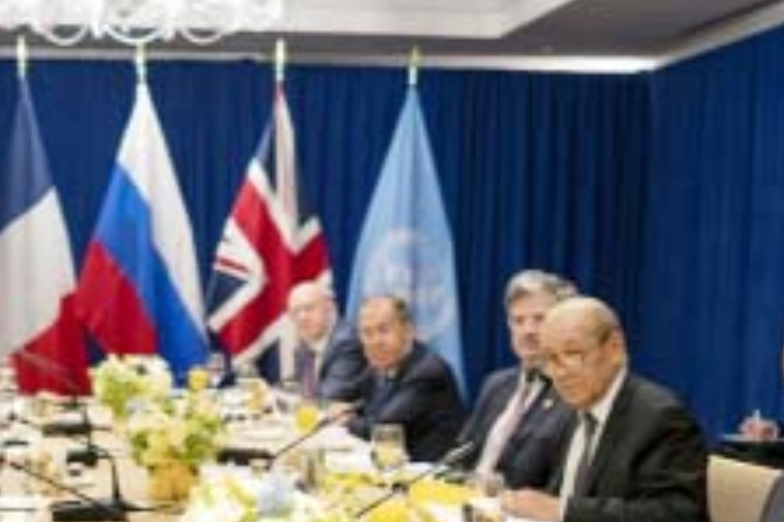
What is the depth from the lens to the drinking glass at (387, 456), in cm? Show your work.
Edges: (383, 423), (395, 481)
True size across the view ≈ 14.7 cm
Apparent size = sqrt((395 - 383)^2 + (481 - 423)^2) = 59 px
Focal length ≈ 1350 px
Distance = focal length * true size / apparent size = 1350 * 14.7 / 59 = 336.4 cm
